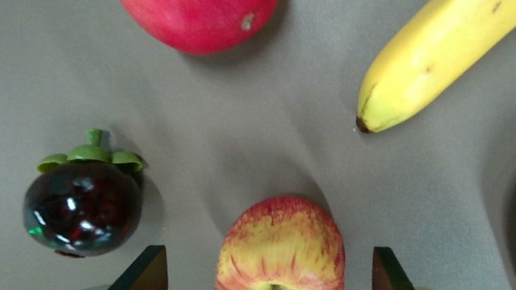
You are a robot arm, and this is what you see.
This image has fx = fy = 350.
How far do the arm's fingertips sit from the banana seen at [461, 43] in cm? 13.8 centimeters.
How far do the arm's fingertips sit from the apple seen at [281, 274] in cm? 0.9 centimeters.
